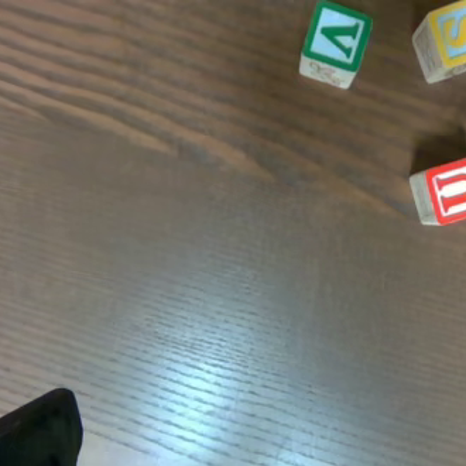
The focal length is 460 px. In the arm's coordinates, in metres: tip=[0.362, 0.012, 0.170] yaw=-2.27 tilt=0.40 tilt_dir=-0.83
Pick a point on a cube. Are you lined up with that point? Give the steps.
Cube: at (342, 26)
Going straight down, the gripper lands at: (279, 295)
Offset right in the picture ≈ 0.030 m
Offset up in the picture ≈ 0.143 m
Picture right, in the arm's axes = (cos(yaw), sin(yaw)) = (cos(-2.27), sin(-2.27)) = (-0.644, -0.765)
Picture up, in the arm's axes = (-sin(yaw), cos(yaw)) = (0.765, -0.644)
Move = offset right · picture right + offset up · picture up = 0.030 · (-0.644, -0.765) + 0.143 · (0.765, -0.644) = (0.090, -0.115) m
Goal = tip + move = (0.362, 0.012) + (0.090, -0.115) = (0.452, -0.103) m
Distance to move = √(0.090² + (-0.115)²) = 0.146 m
Lined up (within 0.02 m)? 0.146 ≥ 0.02, so no
